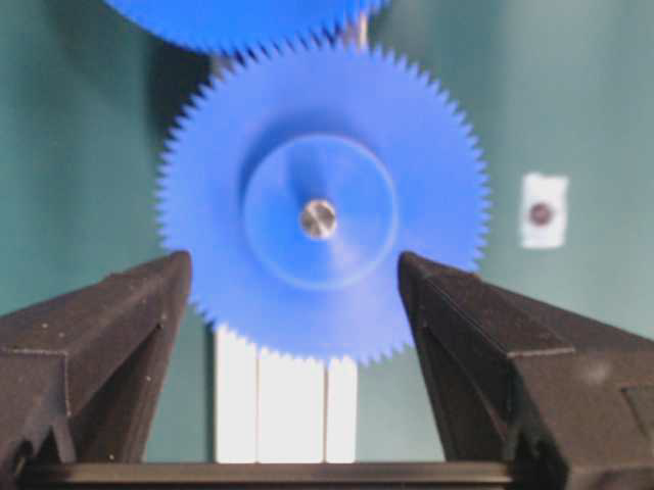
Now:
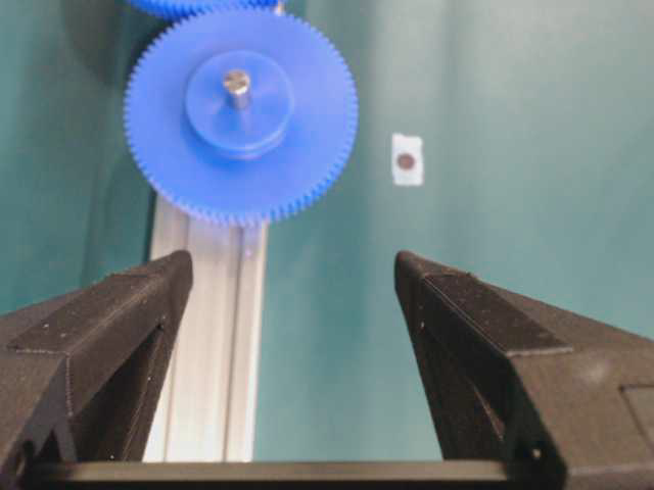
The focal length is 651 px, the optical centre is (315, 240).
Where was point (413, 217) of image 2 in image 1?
[547, 291]
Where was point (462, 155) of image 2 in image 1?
[617, 203]
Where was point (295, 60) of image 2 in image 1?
[402, 134]
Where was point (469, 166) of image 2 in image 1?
[626, 219]
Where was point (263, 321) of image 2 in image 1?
[362, 422]
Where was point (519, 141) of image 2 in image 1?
out of view
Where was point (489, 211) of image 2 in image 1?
[648, 281]
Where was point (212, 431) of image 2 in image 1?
out of view
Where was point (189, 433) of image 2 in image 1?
out of view
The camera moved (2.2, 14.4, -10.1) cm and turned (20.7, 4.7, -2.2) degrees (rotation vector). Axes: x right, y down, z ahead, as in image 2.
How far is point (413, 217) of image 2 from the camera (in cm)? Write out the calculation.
In image 1: (547, 291)
Lens distortion: small
Corrected for the turn = (547, 291) rotated by (-20.7, -4.7, 2.2) degrees = (501, 550)
Parallax in y = 550 - 217 = 333 px
Pixels from centre = 550 - 240 = 310 px
Depth = (focal length × move down - pixels from centre × move ahead) / parallax = (651 × 14.4 - 310 × (-10.1)) / 333 = (9374.4 - (-3131)) / 333 = 12505.4 / 333 = 37.6 cm
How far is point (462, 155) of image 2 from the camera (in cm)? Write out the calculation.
In image 1: (617, 203)
Lens distortion: small
Corrected for the turn = (617, 203) rotated by (-20.7, -4.7, 2.2) degrees = (563, 453)
Parallax in y = 453 - 155 = 298 px
Pixels from centre = 453 - 240 = 213 px
Depth = (focal length × move down - pixels from centre × move ahead) / parallax = (651 × 14.4 - 213 × (-10.1)) / 298 = (9374.4 - (-2151.3)) / 298 = 11525.7 / 298 = 38.7 cm
